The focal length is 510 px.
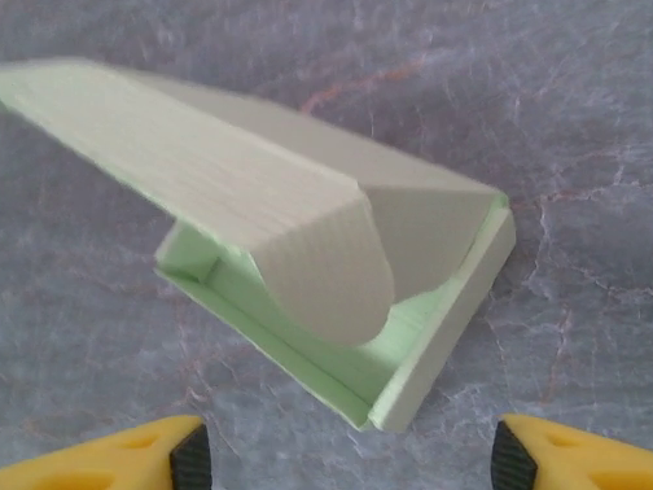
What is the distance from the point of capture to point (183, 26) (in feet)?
1.334

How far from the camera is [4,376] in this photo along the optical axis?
0.347 m

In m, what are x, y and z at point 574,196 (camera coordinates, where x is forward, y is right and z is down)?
(0.228, 0.115, -0.022)

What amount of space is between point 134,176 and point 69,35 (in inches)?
17.69

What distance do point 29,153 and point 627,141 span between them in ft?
1.452

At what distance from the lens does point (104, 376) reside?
310 millimetres

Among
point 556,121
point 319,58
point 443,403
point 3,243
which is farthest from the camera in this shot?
point 3,243

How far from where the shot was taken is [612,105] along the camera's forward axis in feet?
0.774

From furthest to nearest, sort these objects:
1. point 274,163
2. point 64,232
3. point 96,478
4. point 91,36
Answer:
point 91,36
point 64,232
point 274,163
point 96,478

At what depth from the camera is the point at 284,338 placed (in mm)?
267

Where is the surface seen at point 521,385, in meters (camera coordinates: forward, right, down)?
(0.210, 0.083, 0.060)

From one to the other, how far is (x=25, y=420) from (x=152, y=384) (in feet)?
0.331

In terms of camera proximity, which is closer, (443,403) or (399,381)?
(399,381)

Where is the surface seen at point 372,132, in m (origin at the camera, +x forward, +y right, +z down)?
(0.290, 0.027, -0.064)

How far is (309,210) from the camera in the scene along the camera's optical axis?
11.1 centimetres

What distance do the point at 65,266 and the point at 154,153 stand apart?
27.6cm

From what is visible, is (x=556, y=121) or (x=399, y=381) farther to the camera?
(x=556, y=121)

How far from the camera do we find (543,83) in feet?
0.838

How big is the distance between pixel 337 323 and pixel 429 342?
0.093 m

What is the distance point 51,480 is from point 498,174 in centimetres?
22.6

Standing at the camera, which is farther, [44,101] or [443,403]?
[443,403]

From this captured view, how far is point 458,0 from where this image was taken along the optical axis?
29.9 centimetres

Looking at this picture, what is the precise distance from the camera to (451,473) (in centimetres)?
20.9
